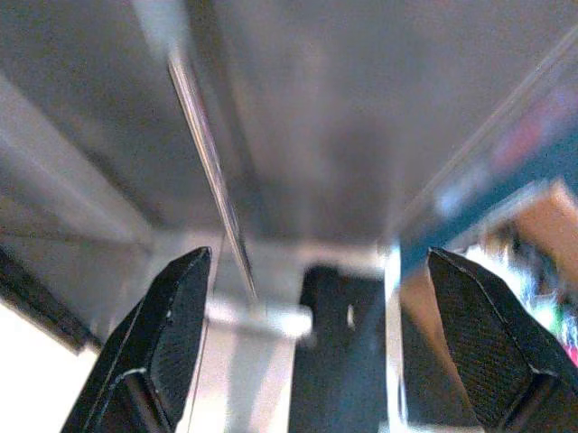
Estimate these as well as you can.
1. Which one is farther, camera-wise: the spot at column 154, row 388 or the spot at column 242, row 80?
the spot at column 242, row 80
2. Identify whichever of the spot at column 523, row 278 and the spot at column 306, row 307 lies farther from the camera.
the spot at column 306, row 307
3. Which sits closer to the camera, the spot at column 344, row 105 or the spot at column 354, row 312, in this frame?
the spot at column 344, row 105
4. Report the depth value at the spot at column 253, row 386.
roughly 0.726 meters
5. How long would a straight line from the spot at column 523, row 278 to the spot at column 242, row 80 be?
roughly 0.572 meters
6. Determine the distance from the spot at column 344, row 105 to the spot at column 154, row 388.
roughly 0.290 meters
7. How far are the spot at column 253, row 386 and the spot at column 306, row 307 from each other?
roughly 0.186 meters
